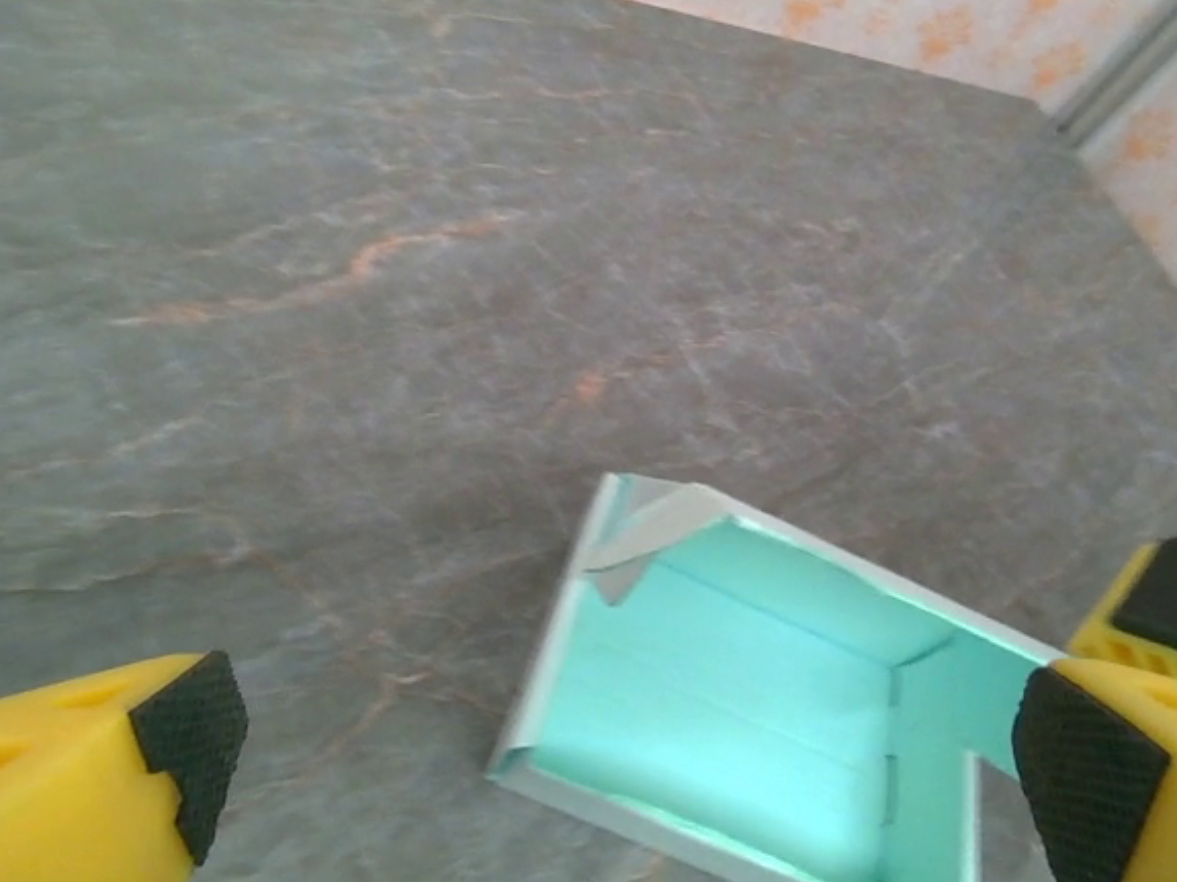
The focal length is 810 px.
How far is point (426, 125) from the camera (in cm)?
42.1
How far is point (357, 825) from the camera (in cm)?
23.5
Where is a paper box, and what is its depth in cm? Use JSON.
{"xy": [750, 702], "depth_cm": 30.2}
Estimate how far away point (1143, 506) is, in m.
0.469
